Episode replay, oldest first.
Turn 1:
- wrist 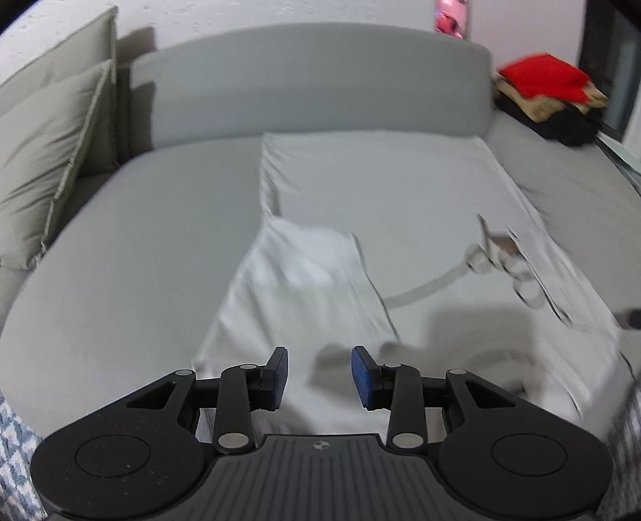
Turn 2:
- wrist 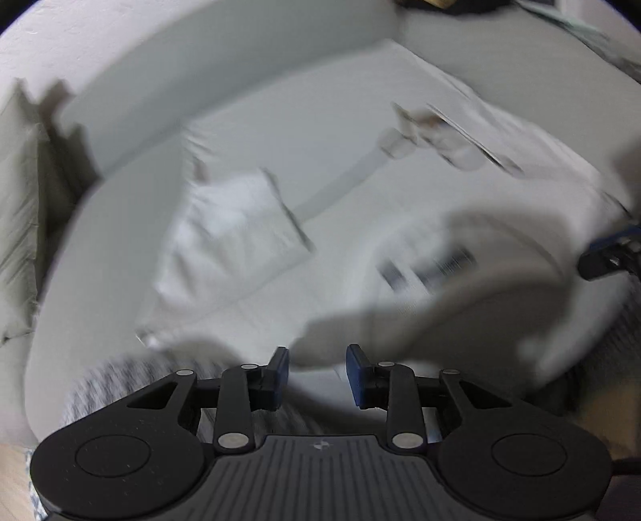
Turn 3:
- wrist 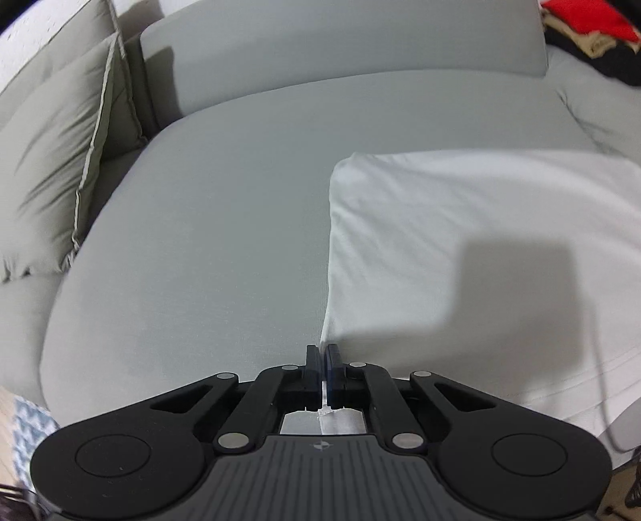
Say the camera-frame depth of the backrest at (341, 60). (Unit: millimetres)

436 mm

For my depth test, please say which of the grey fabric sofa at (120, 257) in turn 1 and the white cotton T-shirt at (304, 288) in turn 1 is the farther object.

The grey fabric sofa

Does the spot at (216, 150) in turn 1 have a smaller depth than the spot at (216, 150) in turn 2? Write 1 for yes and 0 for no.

0

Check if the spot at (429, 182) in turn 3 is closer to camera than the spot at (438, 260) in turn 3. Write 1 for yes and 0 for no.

0

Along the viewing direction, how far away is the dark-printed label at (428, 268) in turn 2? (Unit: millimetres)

179 mm

